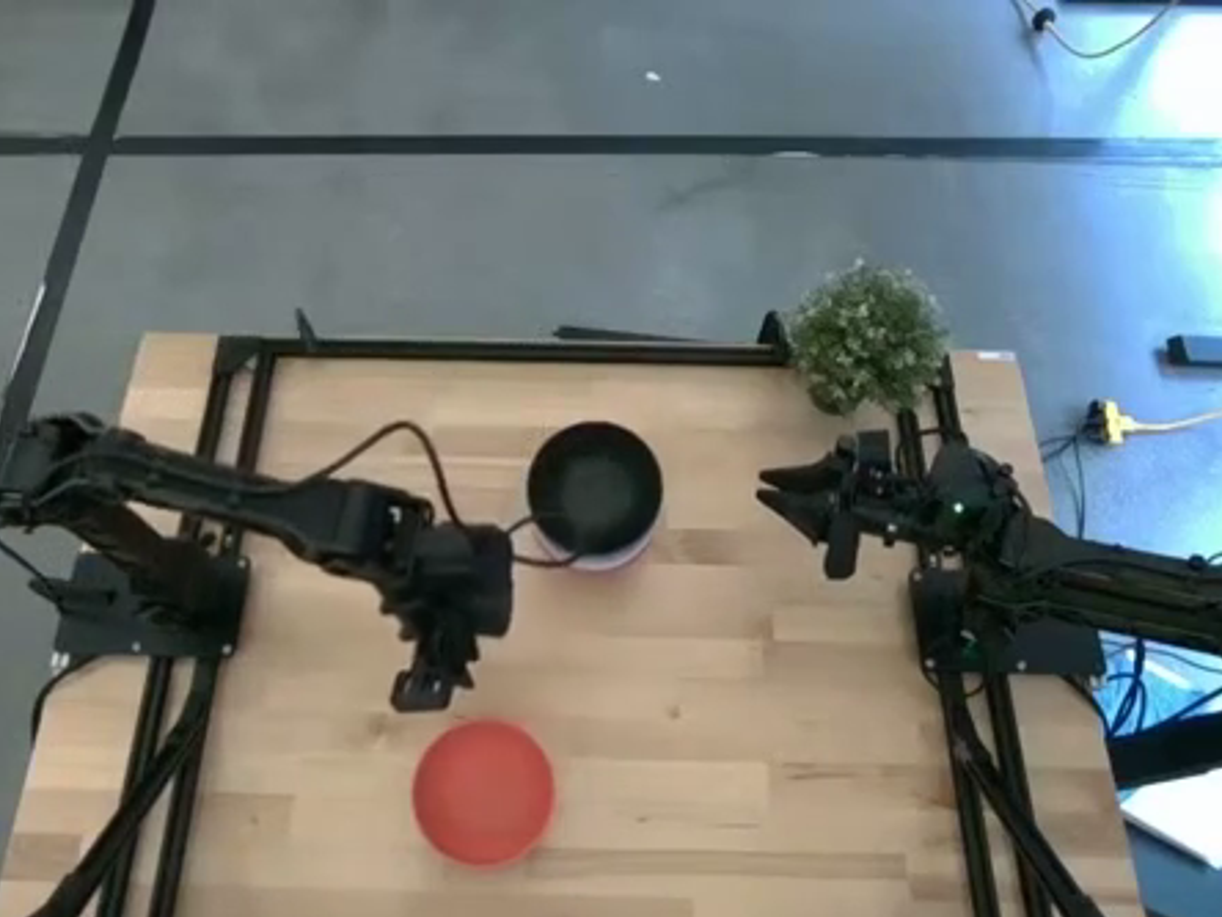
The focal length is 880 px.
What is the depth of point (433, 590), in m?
0.80
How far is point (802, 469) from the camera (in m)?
0.94
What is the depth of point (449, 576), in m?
0.74
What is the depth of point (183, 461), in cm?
67.8
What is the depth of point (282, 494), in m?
0.70
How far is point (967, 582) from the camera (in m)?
0.94
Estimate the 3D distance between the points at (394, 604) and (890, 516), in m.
0.49
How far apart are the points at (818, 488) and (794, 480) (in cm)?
2.9
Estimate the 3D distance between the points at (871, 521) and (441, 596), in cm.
43.5
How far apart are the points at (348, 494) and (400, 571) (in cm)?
7.8
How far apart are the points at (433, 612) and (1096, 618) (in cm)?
64.9
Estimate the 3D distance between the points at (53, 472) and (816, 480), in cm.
71.4
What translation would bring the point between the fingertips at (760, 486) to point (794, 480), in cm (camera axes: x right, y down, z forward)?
3.7, -0.6, 0.9
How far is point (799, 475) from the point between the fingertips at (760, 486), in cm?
4.4
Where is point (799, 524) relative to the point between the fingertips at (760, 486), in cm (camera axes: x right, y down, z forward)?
3.4, 4.0, -2.7
